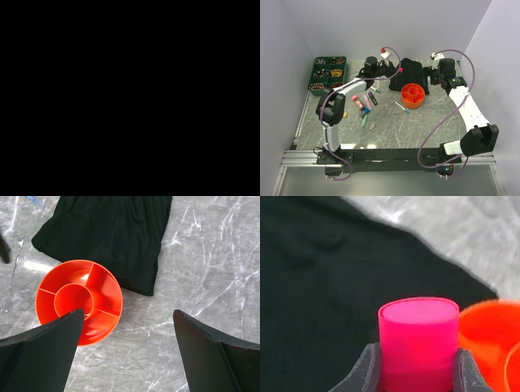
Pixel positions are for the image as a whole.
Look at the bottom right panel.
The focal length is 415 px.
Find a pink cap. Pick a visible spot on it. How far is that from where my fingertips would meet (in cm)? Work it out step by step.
Where the fingertips would meet: pixel (425, 358), depth ≈ 14.9 cm
Pink cap: pixel (418, 336), depth ≈ 12.6 cm
Forward = object depth - fingertip depth = 12.6 - 14.9 = -2.3 cm
Right of the fingertips ≈ -0.1 cm
Down from the fingertips ≈ -0.9 cm
Total distance = √(forward² + right² + down²) = √((-2.3)² + (-0.1)² + (-0.9)²) = 2.5 cm
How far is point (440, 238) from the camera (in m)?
0.468
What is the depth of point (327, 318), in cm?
35.0
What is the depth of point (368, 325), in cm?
35.1
